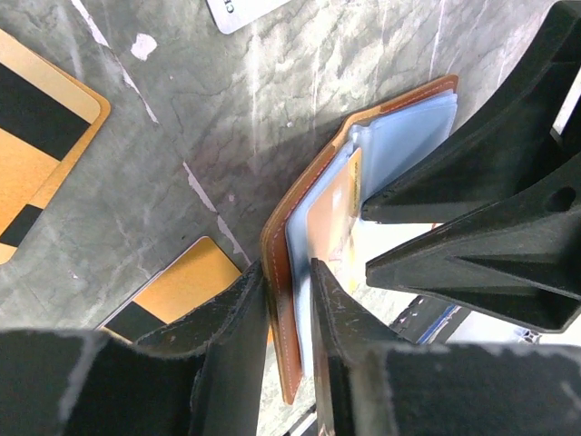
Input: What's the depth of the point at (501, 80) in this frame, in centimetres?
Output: ~24.3 centimetres
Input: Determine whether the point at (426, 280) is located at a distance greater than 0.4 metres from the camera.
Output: No
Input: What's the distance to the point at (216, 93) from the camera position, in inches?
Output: ~5.1 inches
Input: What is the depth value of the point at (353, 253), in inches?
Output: ~8.0 inches
